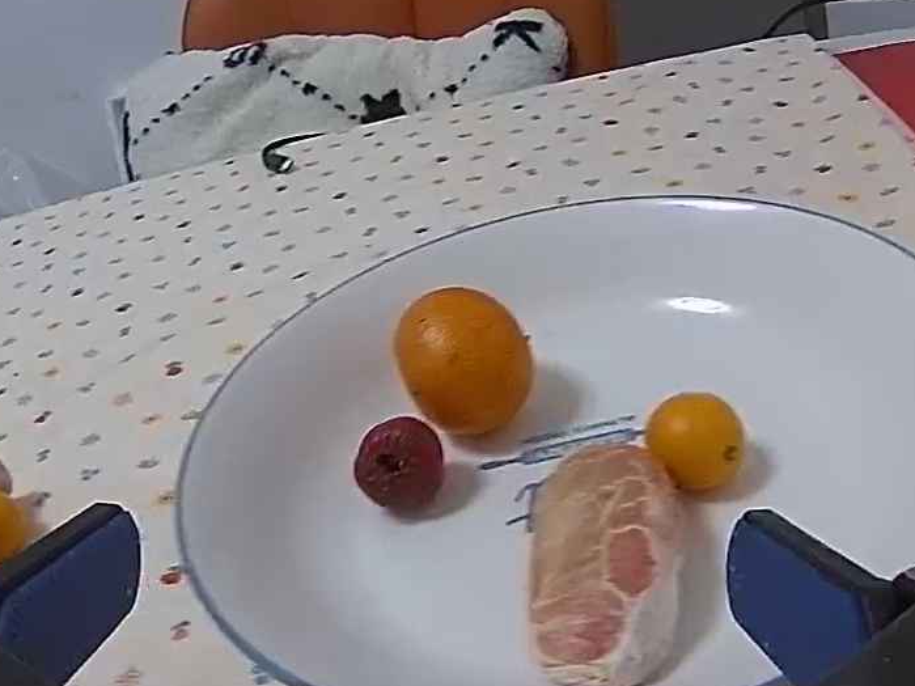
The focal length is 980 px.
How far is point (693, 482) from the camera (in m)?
0.23
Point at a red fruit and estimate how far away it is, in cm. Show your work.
Location: (398, 461)
Endpoints: (379, 507), (422, 422)
Size in pixels = sqrt((422 - 379)**2 + (507 - 422)**2) = 95 px
Real size ~ 2.6 cm
Distance from the camera = focal length * real size / size in pixels = 980 * 2.6 / 95 = 26.8 cm
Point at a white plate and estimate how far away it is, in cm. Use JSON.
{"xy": [834, 282], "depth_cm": 26.7}
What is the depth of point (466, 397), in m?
0.27
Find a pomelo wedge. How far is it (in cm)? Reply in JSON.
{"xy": [606, 583], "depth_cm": 19.6}
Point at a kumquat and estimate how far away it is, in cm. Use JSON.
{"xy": [697, 441], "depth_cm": 23.1}
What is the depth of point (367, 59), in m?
0.92
